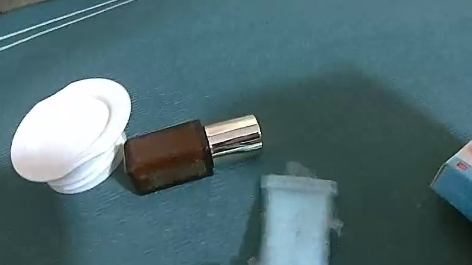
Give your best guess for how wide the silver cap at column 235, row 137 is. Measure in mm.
16 millimetres.
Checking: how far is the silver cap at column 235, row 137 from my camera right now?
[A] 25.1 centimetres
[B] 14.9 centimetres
B
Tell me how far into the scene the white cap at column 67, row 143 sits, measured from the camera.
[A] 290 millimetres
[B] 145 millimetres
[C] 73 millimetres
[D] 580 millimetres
B
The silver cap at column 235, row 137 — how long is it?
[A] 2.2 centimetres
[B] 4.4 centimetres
A
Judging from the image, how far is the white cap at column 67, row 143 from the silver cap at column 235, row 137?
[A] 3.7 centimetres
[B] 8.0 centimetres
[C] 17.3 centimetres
B
